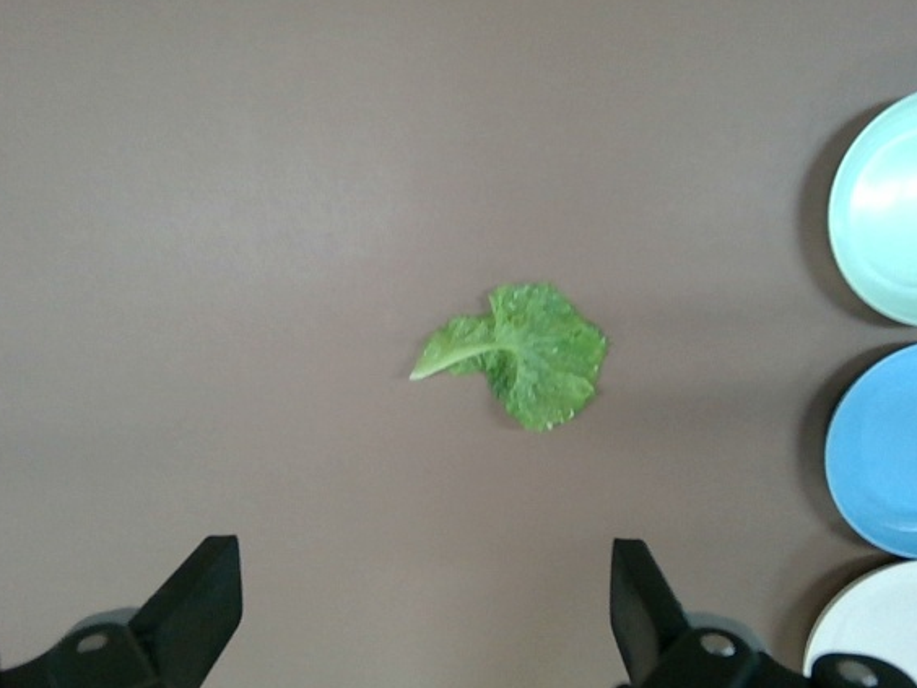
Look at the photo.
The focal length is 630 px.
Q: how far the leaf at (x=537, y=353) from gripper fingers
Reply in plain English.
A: Distance is 40.0 cm.
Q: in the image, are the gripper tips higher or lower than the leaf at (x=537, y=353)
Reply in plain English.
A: In the image, the gripper tips appear lower than the leaf at (x=537, y=353).
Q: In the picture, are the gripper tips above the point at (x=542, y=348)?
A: No.
